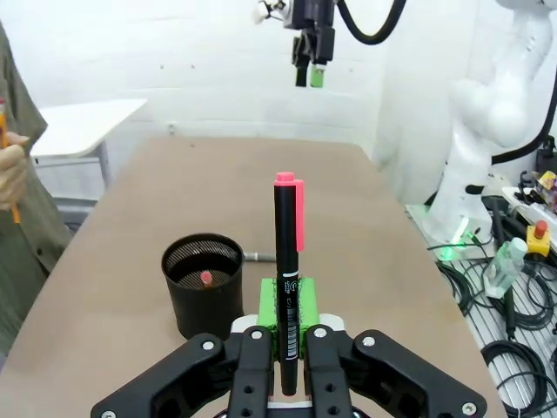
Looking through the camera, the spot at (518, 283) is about 61.4 centimetres away.
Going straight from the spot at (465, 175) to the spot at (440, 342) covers 44.5 centimetres.
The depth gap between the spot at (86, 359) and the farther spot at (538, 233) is 35.3 centimetres.
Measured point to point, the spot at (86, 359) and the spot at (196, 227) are 27.1 centimetres apart.
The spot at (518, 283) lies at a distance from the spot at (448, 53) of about 134.5 centimetres.
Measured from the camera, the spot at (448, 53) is 139.2 centimetres away.
